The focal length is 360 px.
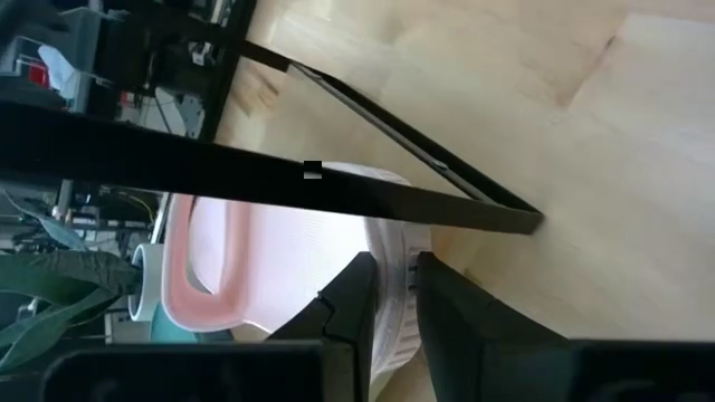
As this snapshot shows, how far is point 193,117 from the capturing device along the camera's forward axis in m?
0.544

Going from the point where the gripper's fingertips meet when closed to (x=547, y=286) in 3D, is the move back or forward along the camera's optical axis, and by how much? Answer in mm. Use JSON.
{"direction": "forward", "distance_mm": 63}

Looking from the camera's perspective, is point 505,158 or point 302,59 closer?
point 505,158

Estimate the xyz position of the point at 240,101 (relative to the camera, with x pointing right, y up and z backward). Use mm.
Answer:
(-163, 142, -492)

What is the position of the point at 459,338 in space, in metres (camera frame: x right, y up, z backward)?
(0.019, -0.025, -0.068)

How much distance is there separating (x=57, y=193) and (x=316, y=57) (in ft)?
2.703

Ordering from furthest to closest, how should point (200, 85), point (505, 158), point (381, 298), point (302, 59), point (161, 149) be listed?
point (200, 85) > point (302, 59) > point (505, 158) > point (381, 298) > point (161, 149)

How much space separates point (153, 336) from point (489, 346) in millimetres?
357

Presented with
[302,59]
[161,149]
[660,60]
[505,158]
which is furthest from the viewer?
[302,59]

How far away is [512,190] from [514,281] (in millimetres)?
48

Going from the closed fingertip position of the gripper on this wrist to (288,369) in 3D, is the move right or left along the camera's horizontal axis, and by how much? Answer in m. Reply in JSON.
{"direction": "left", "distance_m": 0.017}

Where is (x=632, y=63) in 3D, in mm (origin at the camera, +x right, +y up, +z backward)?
(120, 63, -158)

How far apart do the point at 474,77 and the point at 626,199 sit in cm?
10.8

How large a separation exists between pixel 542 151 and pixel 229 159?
0.535 ft

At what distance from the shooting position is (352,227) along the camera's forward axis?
0.158m

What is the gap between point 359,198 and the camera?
0.096m

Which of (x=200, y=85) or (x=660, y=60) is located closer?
(x=660, y=60)

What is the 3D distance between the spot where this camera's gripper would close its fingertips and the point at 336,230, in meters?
0.061

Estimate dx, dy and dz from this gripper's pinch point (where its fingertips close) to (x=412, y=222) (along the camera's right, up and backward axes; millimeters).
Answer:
(6, 14, -5)

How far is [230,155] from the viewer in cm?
7.2

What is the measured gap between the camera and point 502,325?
64 millimetres

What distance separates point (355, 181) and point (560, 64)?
0.150m

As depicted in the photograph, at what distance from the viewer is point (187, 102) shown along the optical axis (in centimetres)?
56.5

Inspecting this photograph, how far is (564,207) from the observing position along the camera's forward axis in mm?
173

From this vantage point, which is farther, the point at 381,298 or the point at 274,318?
the point at 274,318

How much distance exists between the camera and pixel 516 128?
194mm

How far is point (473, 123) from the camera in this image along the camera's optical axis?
21.4 cm
